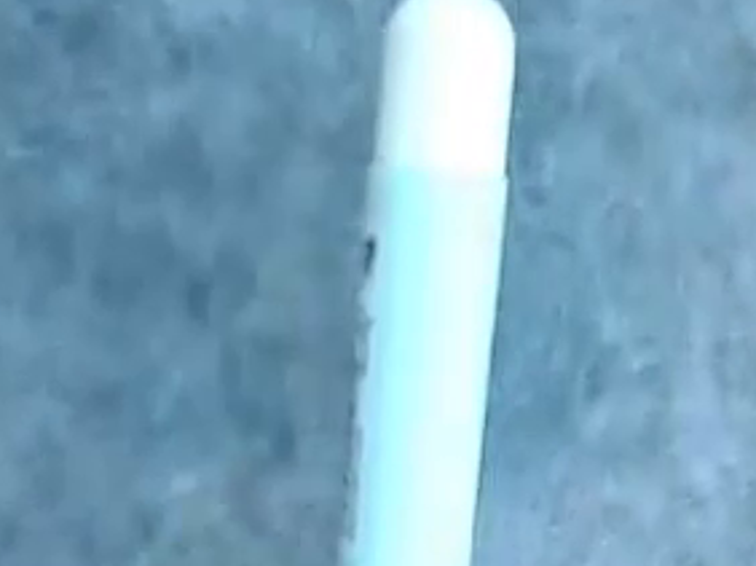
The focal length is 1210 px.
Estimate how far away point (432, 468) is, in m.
0.114
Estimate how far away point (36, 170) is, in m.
0.135
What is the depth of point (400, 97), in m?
0.108
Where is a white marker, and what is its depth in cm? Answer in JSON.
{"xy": [438, 183], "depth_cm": 10.8}
